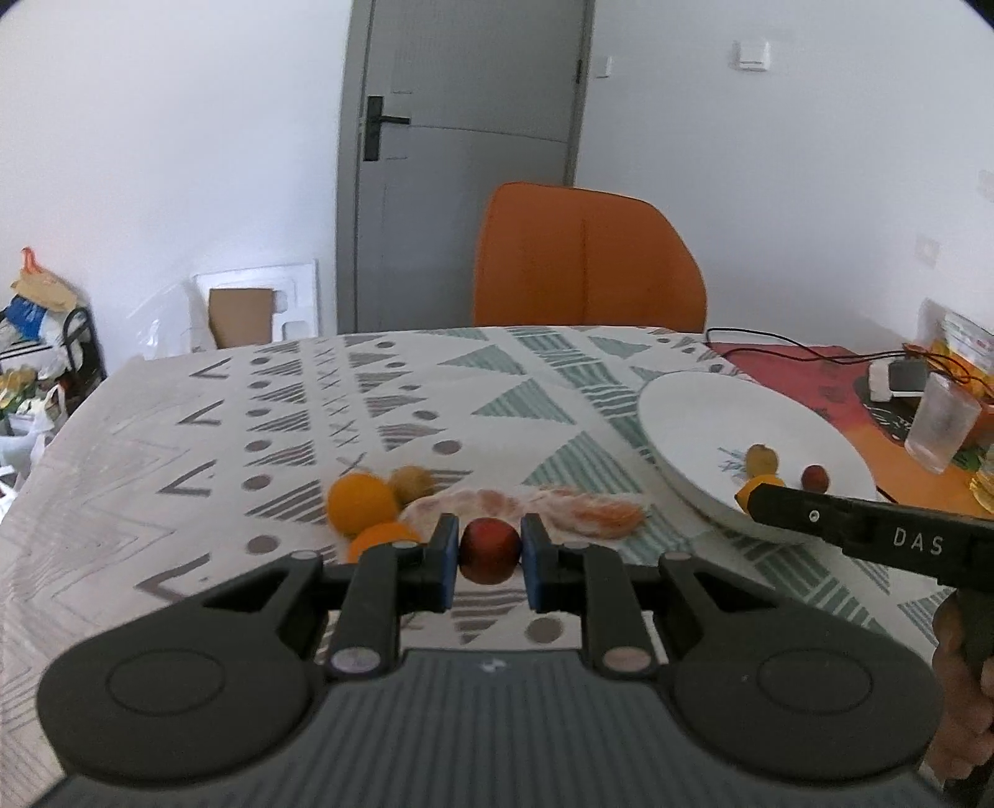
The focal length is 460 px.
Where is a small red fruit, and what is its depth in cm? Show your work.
Position in the image: (489, 550)
Endpoints: (490, 518), (490, 585)
Span in pixels = 585 - 518 = 67 px
Actual span ~ 2.0 cm
Distance = focal length * actual span / span in pixels = 460 * 2.0 / 67 = 13.7 cm
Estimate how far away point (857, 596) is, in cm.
21.6
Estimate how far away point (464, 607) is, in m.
0.211
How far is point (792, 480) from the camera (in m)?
0.311
